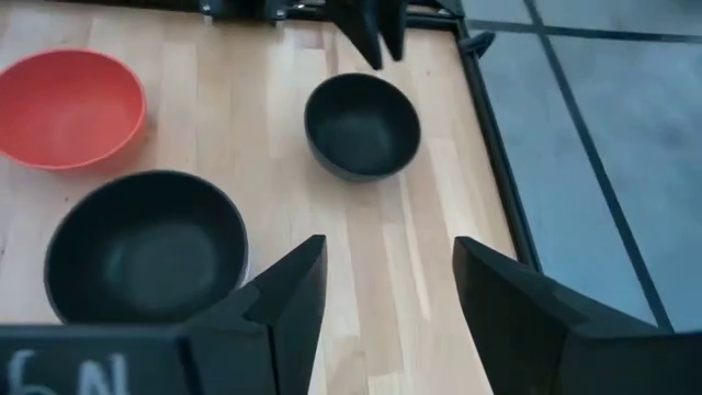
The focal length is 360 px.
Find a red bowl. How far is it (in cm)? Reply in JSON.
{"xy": [71, 91], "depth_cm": 41.6}
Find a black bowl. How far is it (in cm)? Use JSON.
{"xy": [147, 251], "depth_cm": 36.0}
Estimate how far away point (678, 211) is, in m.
1.85
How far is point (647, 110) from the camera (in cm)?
209.3
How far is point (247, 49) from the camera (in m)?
0.53
